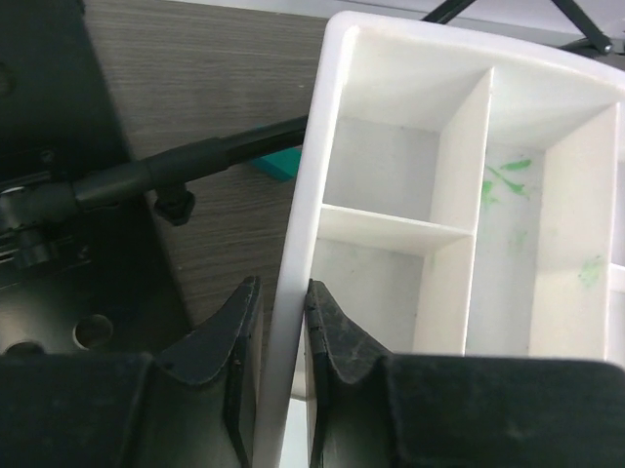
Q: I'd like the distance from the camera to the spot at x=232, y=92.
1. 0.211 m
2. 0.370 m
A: 2.
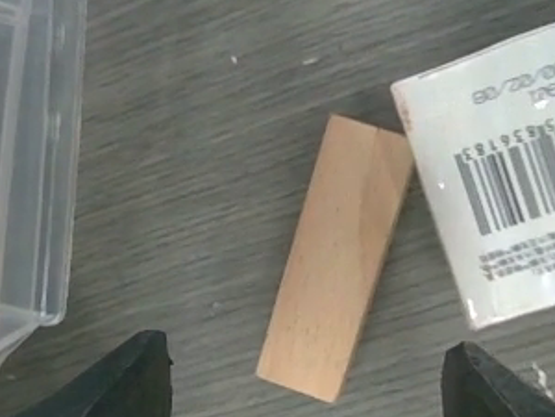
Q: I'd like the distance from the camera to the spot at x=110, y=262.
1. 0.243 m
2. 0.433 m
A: 1.
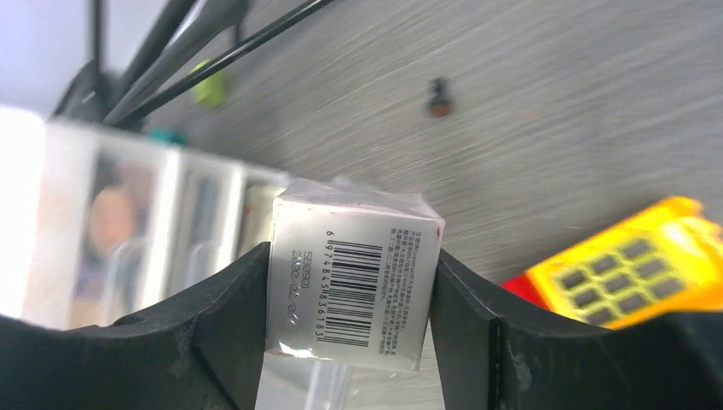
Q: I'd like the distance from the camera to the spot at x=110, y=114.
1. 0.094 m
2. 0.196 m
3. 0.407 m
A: 3.
